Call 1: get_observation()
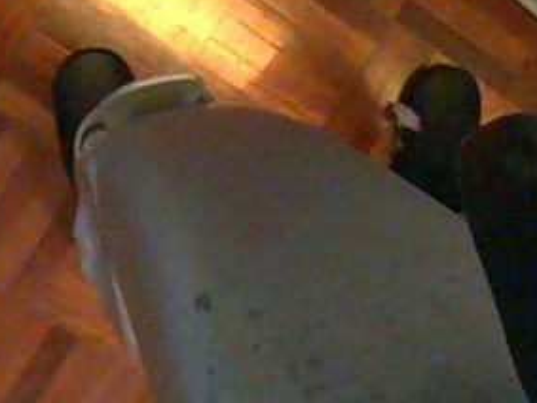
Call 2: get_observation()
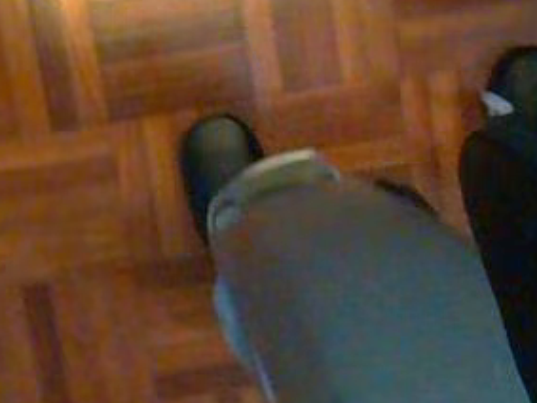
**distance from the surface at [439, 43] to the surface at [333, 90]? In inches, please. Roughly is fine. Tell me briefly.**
Straight line: 4 inches.

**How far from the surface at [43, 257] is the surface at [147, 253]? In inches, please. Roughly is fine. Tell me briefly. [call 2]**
About 3 inches.

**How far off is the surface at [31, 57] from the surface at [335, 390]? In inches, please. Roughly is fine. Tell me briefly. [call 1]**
About 20 inches apart.

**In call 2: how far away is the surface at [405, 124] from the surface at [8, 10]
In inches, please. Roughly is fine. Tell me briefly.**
Roughly 13 inches in a straight line.

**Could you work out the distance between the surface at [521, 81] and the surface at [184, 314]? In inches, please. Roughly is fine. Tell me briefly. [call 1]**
About 23 inches.

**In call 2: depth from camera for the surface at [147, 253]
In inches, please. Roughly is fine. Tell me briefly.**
Depth: 25 inches.

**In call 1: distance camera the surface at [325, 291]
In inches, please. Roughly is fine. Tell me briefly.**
I'd estimate 5 inches.

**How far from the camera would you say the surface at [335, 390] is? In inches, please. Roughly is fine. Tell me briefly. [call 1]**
That's 4 inches.

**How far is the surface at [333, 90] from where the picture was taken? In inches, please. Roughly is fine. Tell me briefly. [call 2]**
25 inches, roughly.

